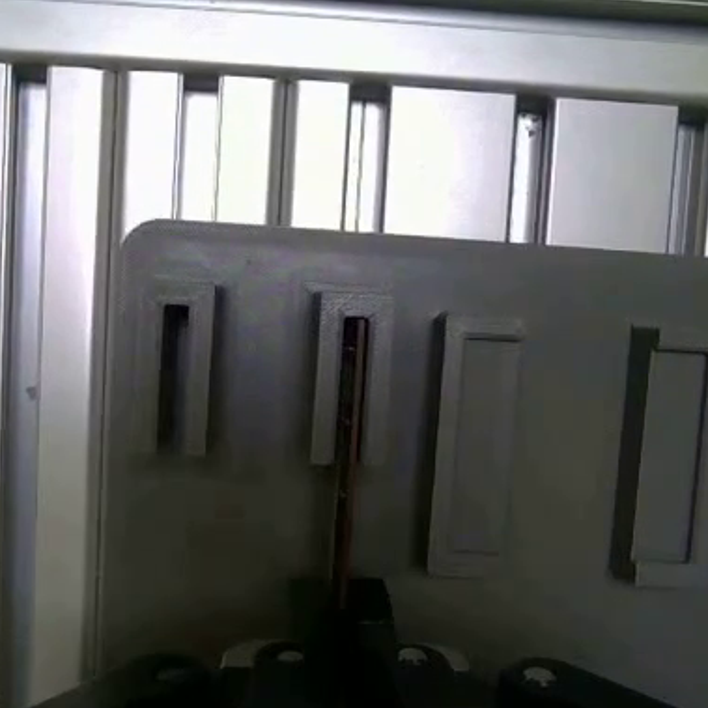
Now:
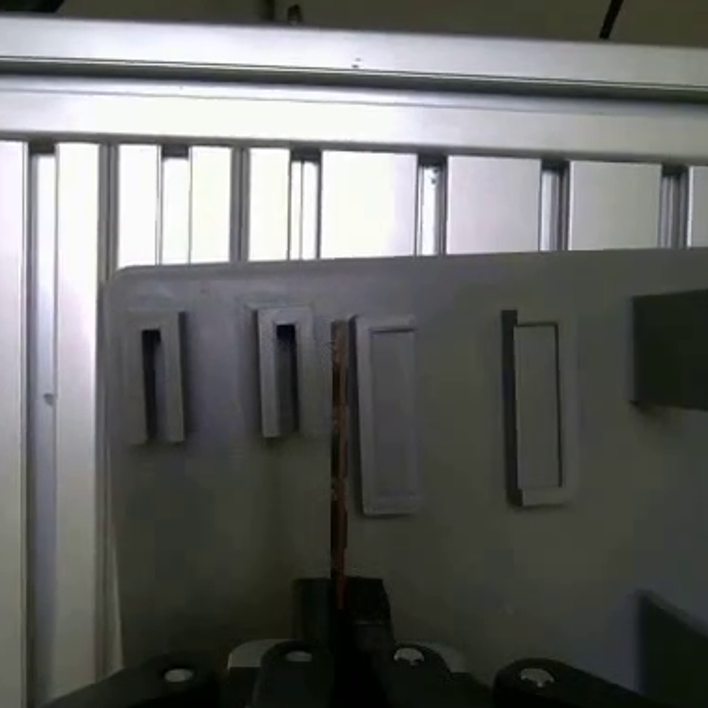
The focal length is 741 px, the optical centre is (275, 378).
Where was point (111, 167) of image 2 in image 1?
[118, 99]
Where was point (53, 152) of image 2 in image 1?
[44, 78]
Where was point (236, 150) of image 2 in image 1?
[280, 82]
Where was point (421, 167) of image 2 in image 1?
[518, 112]
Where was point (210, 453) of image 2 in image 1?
[229, 472]
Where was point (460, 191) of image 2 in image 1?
[569, 146]
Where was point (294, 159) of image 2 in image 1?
[354, 97]
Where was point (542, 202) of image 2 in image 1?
[676, 165]
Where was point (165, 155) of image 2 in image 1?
[188, 87]
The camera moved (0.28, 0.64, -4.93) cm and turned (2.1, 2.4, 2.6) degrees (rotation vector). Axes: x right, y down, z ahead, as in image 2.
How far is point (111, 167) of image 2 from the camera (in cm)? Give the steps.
In image 1: (118, 99)
Lens distortion: small
Corrected for the turn = (118, 99) rotated by (-2.1, -2.4, -2.6) degrees = (76, 135)
Parallax in x = 76 - 111 = -35 px
Pixels from centre = 76 - 275 = -199 px
Depth = (focal length * move right - pixels from centre * move ahead) / parallax = (741 * 0.28 - (-199) * (-4.93)) / (-35) = (207.48 - 981.07) / (-35) = -773.59 / (-35) = 22.1 cm
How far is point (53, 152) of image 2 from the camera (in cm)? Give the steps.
In image 1: (44, 78)
Lens distortion: small
Corrected for the turn = (44, 78) rotated by (-2.1, -2.4, -2.6) degrees = (0, 117)
Parallax in x = 0 - 53 = -53 px
Pixels from centre = 0 - 275 = -275 px
Depth = (focal length * move right - pixels from centre * move ahead) / parallax = (741 * 0.28 - (-275) * (-4.93)) / (-53) = (207.48 - 1355.75) / (-53) = -1148.27 / (-53) = 21.7 cm
